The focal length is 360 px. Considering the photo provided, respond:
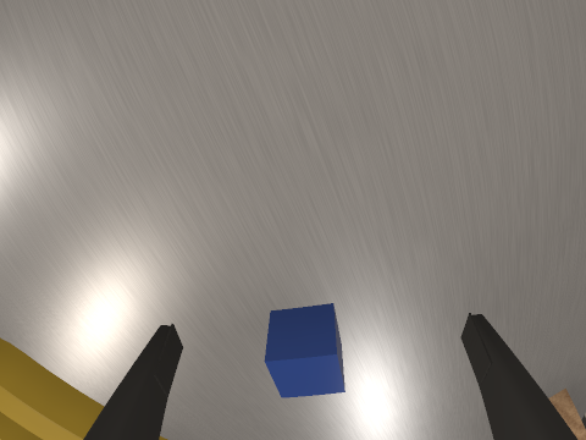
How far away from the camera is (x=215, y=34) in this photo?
8.3 cm

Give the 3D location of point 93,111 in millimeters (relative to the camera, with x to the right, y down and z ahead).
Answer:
(-60, -32, 94)

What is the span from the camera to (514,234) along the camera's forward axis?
0.357ft

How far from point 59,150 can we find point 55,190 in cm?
1.6

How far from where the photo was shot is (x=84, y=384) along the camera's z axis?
6.84 inches

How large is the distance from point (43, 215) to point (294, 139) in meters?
0.099

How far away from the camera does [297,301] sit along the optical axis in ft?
0.417

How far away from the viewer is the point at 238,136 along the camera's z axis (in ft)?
0.318

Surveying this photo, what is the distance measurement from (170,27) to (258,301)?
0.310ft

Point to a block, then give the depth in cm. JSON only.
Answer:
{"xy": [305, 351], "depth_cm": 11.0}

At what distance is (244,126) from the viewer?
95 mm

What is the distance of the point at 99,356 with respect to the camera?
0.156 meters

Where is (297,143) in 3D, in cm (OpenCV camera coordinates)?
(0.1, -2.1, 9.7)

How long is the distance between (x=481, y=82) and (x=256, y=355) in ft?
0.430

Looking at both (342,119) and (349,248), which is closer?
(342,119)

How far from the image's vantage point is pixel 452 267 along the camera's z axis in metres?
0.117

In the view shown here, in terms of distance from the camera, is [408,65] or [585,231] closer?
[408,65]
